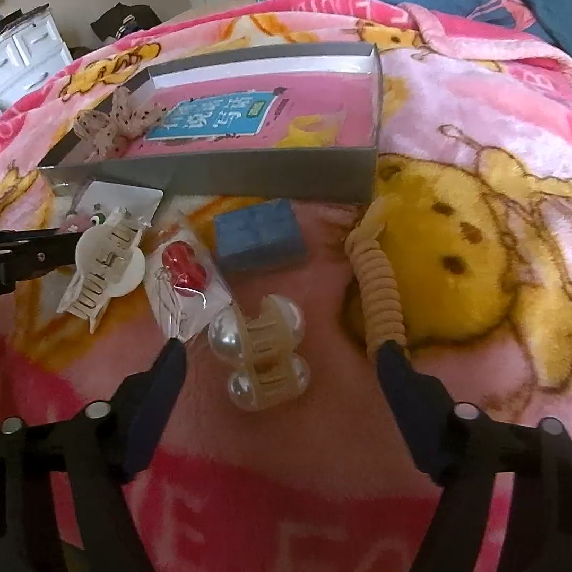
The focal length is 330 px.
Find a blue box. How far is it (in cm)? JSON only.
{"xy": [261, 240], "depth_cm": 15.6}
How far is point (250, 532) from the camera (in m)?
0.10
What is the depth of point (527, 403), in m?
0.10
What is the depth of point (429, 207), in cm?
17.9
